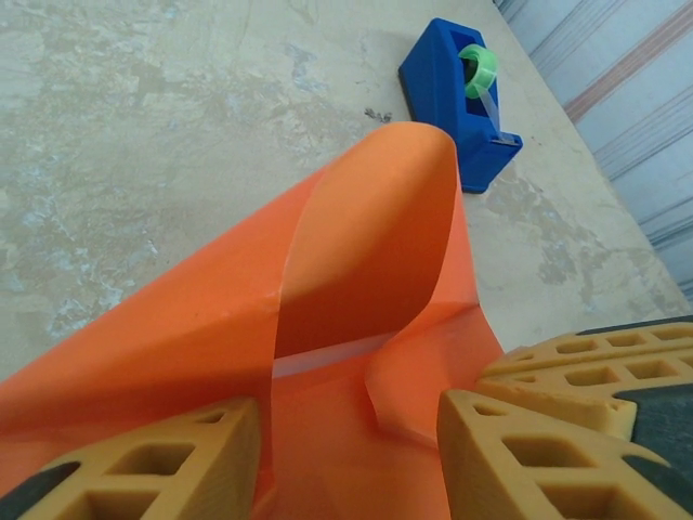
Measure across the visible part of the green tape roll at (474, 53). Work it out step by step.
Real size ≈ 4.3 cm
Edges: (475, 44), (483, 91)
Size in the image = √((483 − 475)² + (91 − 44)²) = 48 px
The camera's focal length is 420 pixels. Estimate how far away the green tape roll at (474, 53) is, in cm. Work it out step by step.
Distance from the camera = focal length × real size / size in the image = 420 × 4.3 / 48 = 37.6 cm
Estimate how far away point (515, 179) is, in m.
0.449
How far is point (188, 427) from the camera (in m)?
0.076
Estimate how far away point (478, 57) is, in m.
0.373
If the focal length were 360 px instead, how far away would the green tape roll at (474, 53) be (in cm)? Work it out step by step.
Distance from the camera = focal length × real size / size in the image = 360 × 4.3 / 48 = 32.2 cm
